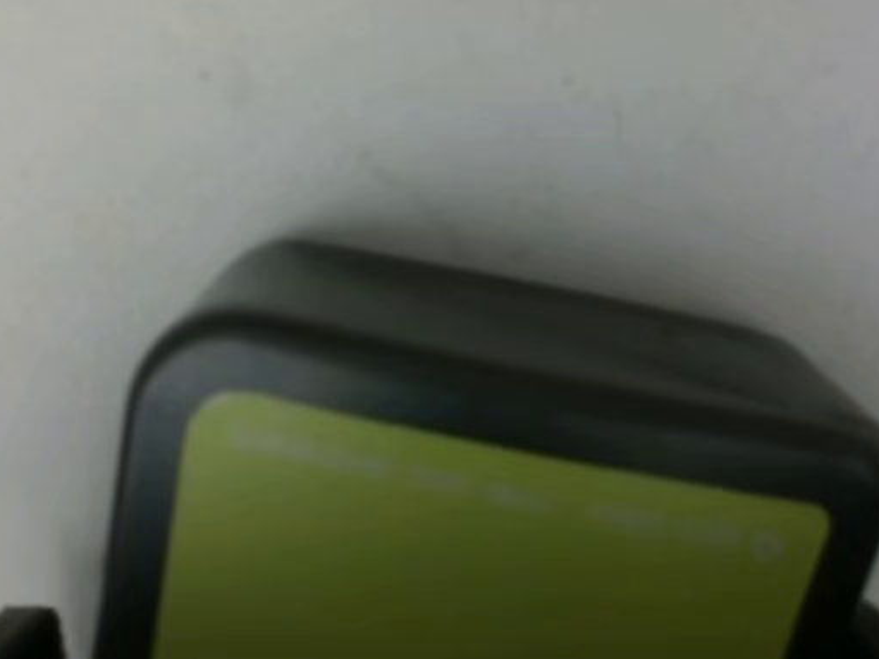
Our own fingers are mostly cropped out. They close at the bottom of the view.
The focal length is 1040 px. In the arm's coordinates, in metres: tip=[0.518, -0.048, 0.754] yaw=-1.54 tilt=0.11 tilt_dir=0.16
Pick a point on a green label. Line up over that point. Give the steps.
Green label: pixel (413, 575)
Where the gripper would land: (418, 645)
Offset right in the image: about -0.001 m
Offset up in the image: about 0.022 m
Image right, in the arm's axes = (cos(yaw), sin(yaw)) = (cos(-1.54), sin(-1.54)) = (0.031, -1.000)
Image up, in the arm's axes = (-sin(yaw), cos(yaw)) = (1.000, 0.031)
Move = offset right * image right + offset up * image up = -0.001 * (0.031, -1.000) + 0.022 * (1.000, 0.031) = (0.022, 0.002) m
Goal = tip + move = (0.518, -0.048) + (0.022, 0.002) = (0.540, -0.046) m
Length of the move = sqrt(0.022^2 + 0.002^2) = 0.022 m
Lined up before moving (within 0.02 m)? 0.022 >= 0.02, so no
